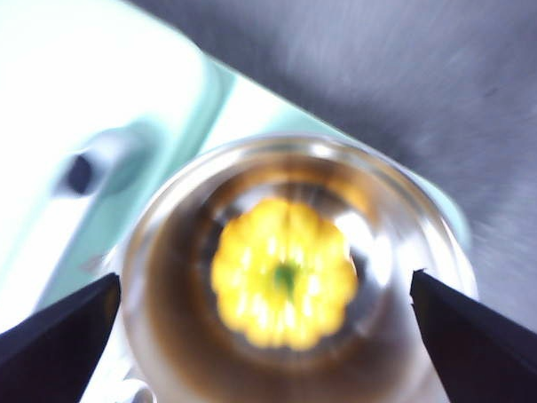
- Give me the in-plane correction for aiming the gripper at the steel bowl at (192,359).
- 3.6cm left, then 7.6cm down
